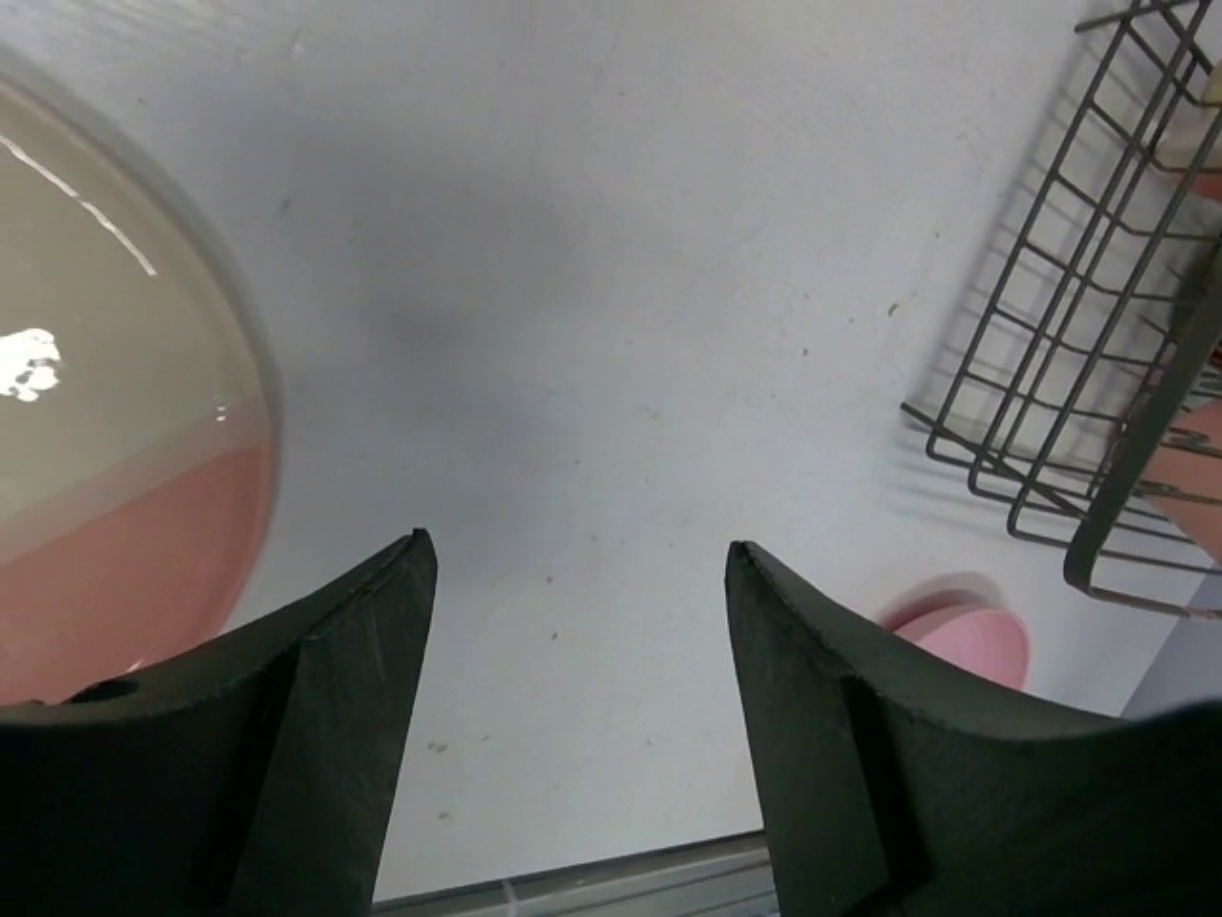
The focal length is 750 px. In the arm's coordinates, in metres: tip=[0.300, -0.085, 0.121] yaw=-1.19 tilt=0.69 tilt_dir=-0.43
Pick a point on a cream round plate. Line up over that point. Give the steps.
Cream round plate: at (134, 405)
Where the gripper would land: (413, 391)
Offset right in the image: about -0.076 m
Offset up in the image: about 0.010 m
Image right, in the arm's axes = (cos(yaw), sin(yaw)) = (cos(-1.19), sin(-1.19)) = (0.372, -0.928)
Image up, in the arm's axes = (-sin(yaw), cos(yaw)) = (0.928, 0.372)
Move = offset right * image right + offset up * image up = -0.076 * (0.372, -0.928) + 0.010 * (0.928, 0.372) = (-0.019, 0.074) m
Goal = tip + move = (0.300, -0.085) + (-0.019, 0.074) = (0.281, -0.011) m
Length of the move = sqrt((-0.019)^2 + 0.074^2) = 0.076 m
Already lined up (within 0.02 m)? 0.076 >= 0.02, so no
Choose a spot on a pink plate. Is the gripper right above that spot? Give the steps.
Pink plate: at (982, 640)
Where the gripper would land: (413, 391)
Offset right in the image: about 0.342 m
Offset up in the image: about -0.222 m
Image right, in the arm's axes = (cos(yaw), sin(yaw)) = (cos(-1.19), sin(-1.19)) = (0.372, -0.928)
Image up, in the arm's axes = (-sin(yaw), cos(yaw)) = (0.928, 0.372)
Move = offset right * image right + offset up * image up = 0.342 * (0.372, -0.928) + (-0.222) * (0.928, 0.372) = (-0.079, -0.400) m
Goal = tip + move = (0.300, -0.085) + (-0.079, -0.400) = (0.221, -0.485) m
Length of the move = sqrt((-0.079)^2 + (-0.400)^2) = 0.408 m
Lined up (within 0.02 m)? 0.408 >= 0.02, so no
